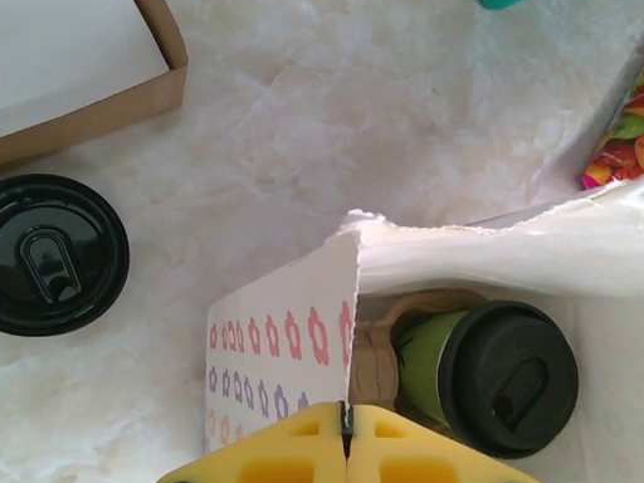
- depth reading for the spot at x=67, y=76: 30.8 cm
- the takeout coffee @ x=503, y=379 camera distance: 25.4 cm
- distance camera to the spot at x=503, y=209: 43.5 cm
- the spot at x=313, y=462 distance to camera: 7.1 cm
